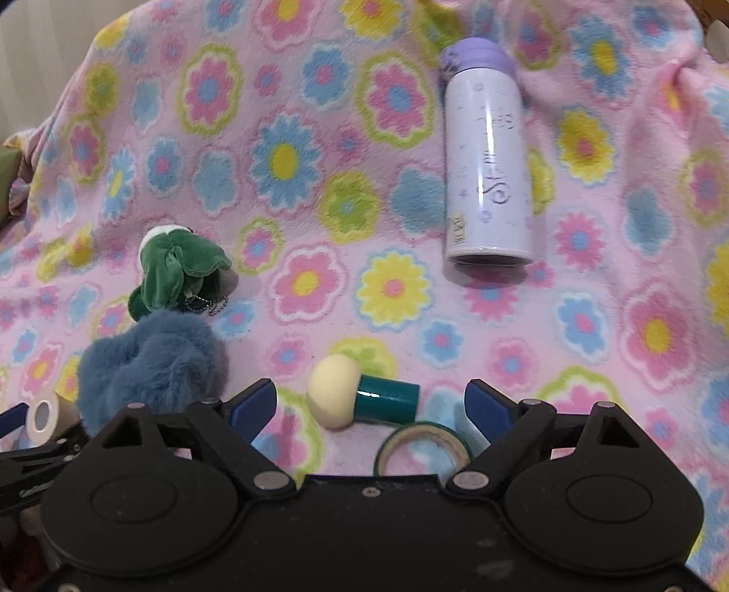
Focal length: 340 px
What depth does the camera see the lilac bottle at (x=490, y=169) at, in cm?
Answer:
21
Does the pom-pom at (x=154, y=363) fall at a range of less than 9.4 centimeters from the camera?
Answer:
no
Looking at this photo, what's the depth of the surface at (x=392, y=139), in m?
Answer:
0.24
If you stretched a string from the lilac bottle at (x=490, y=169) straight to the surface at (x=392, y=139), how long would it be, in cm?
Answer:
8
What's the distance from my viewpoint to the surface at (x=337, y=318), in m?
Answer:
0.23
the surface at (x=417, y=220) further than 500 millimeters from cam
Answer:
no
